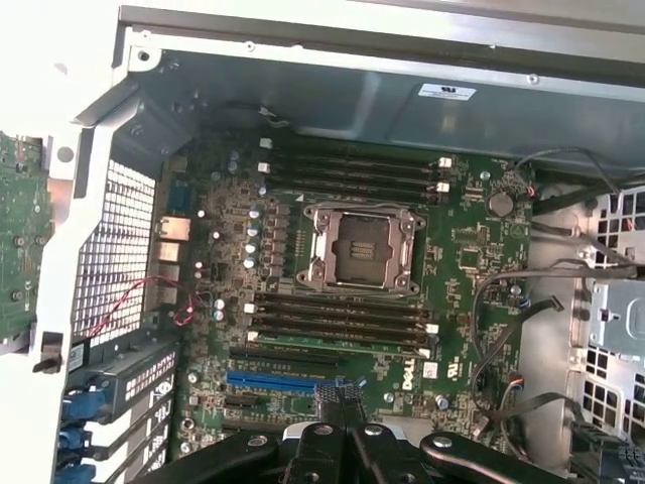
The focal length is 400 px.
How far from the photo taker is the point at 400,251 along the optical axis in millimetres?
334

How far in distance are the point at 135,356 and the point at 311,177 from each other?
0.624 feet

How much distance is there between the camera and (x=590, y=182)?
1.151ft

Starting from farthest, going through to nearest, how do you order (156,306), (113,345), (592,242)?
1. (592,242)
2. (156,306)
3. (113,345)

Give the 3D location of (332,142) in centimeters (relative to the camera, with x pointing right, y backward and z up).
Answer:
(0.9, -33.9, 8.9)

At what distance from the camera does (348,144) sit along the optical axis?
1.111ft

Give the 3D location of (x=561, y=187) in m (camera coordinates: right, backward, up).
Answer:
(0.216, -0.353, 0.054)

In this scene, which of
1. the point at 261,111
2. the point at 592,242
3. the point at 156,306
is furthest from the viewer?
the point at 592,242

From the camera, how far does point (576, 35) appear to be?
0.36m

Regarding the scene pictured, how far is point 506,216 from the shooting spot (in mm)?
337

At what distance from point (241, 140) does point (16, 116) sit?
212 millimetres

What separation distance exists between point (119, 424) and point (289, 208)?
19.5 centimetres

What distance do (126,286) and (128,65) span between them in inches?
5.67

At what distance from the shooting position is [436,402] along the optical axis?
1.087 feet

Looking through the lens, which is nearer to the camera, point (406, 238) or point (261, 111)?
point (261, 111)

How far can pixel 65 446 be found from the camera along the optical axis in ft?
0.69

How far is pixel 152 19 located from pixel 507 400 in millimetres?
366

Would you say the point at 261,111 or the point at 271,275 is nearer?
the point at 261,111

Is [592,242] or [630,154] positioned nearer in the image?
[630,154]

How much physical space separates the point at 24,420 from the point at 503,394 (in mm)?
330

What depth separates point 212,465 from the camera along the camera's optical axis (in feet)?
0.28

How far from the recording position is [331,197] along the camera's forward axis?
338 mm

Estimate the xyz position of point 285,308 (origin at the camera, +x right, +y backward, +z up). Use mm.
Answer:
(-30, -332, -51)
